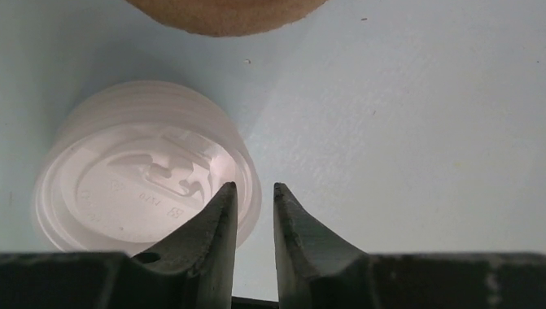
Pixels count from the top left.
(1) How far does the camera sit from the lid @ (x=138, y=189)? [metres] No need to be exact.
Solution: 0.15
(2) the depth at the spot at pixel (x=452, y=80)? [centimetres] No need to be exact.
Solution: 21
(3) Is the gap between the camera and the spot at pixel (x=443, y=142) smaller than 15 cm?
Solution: No.
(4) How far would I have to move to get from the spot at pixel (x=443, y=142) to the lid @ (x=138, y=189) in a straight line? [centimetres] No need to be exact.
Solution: 19
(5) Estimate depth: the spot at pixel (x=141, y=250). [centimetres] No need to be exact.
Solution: 17
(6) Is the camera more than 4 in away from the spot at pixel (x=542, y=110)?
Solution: Yes.
